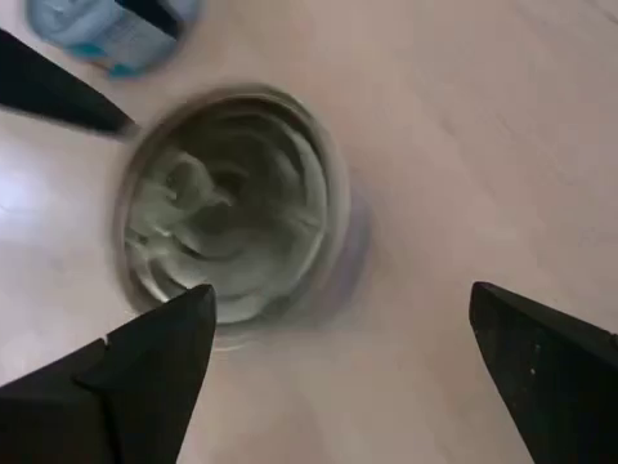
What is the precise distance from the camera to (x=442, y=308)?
141 millimetres

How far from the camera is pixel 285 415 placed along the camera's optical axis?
15.2 cm

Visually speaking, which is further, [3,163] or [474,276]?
[3,163]

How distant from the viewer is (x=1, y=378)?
20.5 centimetres

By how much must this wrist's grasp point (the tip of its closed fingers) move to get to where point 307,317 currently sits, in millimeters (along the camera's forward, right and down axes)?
(47, -11, 14)

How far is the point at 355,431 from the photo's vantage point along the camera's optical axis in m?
0.142

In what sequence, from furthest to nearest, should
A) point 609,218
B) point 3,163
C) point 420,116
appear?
point 3,163 > point 420,116 > point 609,218

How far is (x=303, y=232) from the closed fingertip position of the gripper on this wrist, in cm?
3.3

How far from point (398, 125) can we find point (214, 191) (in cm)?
7.5

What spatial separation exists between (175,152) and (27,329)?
13.7cm

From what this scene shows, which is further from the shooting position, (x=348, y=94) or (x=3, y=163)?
(x=3, y=163)

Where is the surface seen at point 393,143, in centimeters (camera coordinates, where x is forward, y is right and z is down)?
(16.0, 3.2, -3.4)

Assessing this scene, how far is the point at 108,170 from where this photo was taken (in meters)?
0.209

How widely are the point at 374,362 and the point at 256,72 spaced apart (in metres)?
0.134

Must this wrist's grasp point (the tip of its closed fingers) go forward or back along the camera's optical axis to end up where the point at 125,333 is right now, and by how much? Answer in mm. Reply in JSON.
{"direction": "back", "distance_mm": 33}

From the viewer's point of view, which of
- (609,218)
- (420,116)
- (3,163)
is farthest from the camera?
(3,163)

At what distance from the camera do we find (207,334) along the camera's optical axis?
100mm

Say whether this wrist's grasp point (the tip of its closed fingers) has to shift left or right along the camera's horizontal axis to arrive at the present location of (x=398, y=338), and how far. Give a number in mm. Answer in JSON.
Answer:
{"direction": "right", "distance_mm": 21}

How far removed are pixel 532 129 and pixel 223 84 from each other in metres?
0.132

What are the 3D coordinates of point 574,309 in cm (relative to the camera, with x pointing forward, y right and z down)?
(12.7, 8.2, 2.4)

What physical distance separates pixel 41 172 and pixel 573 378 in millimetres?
254

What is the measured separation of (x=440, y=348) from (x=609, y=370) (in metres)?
0.076

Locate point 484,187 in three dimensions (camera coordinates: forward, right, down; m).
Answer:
(0.144, 0.061, -0.015)

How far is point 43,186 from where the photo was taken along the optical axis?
22.4 cm

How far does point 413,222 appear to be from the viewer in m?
0.150

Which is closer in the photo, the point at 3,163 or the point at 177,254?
the point at 177,254

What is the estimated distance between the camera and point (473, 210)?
0.144 m
